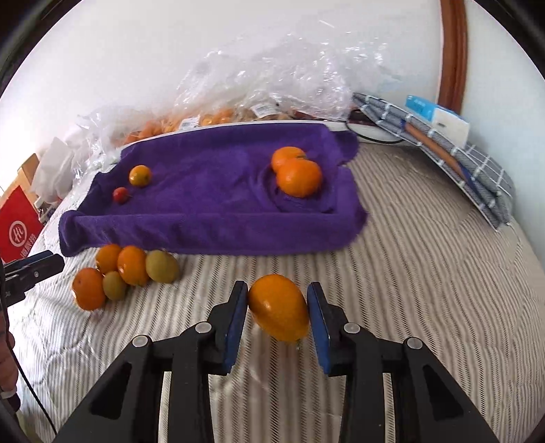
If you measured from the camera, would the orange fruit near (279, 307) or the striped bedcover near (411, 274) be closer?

The orange fruit.

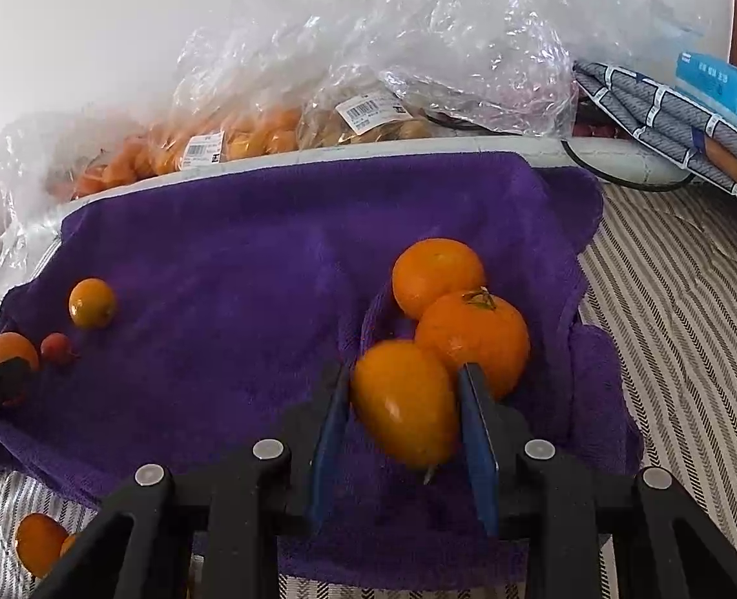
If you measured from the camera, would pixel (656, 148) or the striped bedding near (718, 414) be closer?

The striped bedding near (718, 414).

